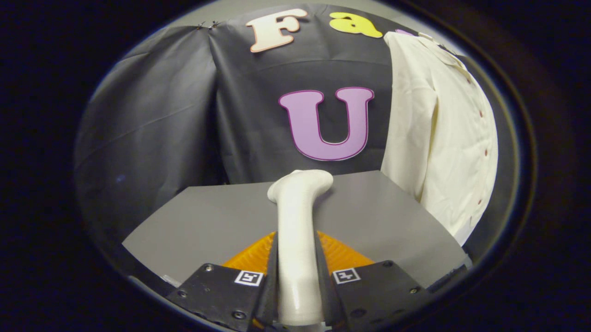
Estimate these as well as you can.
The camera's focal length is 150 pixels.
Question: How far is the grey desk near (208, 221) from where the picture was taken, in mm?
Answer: The grey desk near (208, 221) sits about 195 millimetres away.

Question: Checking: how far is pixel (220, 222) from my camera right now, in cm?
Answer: Roughly 19.4 centimetres.

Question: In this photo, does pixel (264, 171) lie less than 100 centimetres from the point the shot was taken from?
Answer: Yes

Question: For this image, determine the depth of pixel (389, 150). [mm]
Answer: Estimated at 233 millimetres.

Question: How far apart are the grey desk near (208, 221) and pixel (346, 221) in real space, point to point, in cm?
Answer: I get 20.5 centimetres.

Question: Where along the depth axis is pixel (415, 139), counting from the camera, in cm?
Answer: Estimated at 16.6 centimetres.

